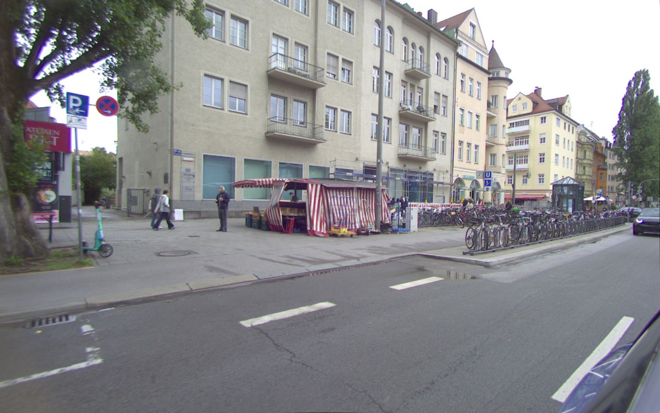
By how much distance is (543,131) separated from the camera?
6224 centimetres

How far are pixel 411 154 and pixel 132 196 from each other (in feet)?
74.2

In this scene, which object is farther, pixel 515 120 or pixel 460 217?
pixel 515 120

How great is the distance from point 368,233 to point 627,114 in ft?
295

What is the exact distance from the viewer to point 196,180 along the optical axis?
1953cm

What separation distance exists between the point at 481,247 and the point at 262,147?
1521cm

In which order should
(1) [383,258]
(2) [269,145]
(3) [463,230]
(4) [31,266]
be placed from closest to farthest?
(4) [31,266]
(1) [383,258]
(3) [463,230]
(2) [269,145]

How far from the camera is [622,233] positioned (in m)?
19.1

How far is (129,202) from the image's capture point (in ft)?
72.9

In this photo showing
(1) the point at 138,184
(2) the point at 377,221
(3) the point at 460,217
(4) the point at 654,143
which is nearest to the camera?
(2) the point at 377,221

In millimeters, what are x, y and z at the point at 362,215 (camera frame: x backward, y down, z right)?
(-14020, 530, 1522)

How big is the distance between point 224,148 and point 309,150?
6.51m

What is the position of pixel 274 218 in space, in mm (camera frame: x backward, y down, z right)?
(-14080, 631, -2091)

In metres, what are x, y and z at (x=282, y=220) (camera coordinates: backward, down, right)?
(-14.99, 0.74, -1.92)

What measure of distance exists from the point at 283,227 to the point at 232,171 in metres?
7.86

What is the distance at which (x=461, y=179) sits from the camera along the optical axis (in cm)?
4033

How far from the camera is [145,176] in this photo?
23205 mm

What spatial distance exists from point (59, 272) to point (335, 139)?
21751mm

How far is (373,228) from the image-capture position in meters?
14.5

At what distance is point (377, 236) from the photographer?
517 inches

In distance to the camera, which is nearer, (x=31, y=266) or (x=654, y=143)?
(x=31, y=266)

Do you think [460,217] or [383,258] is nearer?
[383,258]

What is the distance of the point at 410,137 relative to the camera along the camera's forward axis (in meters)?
33.3
